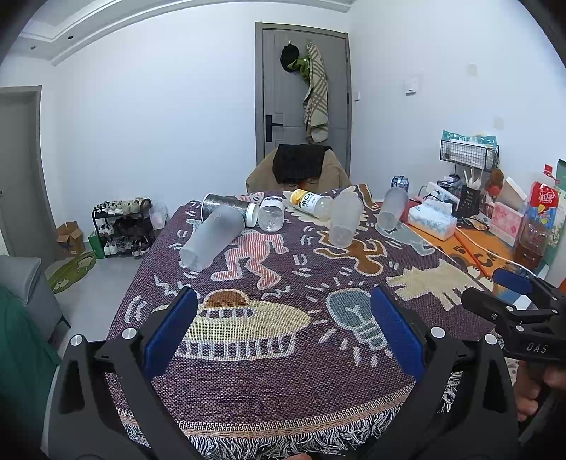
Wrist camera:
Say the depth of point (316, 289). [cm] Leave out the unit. 34.0
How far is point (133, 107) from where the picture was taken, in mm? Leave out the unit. 1379
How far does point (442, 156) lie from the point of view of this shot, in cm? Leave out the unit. 74.8
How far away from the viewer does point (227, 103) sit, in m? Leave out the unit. 1.588
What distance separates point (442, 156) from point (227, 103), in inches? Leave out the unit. 64.0
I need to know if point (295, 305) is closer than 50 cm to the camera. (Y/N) Y
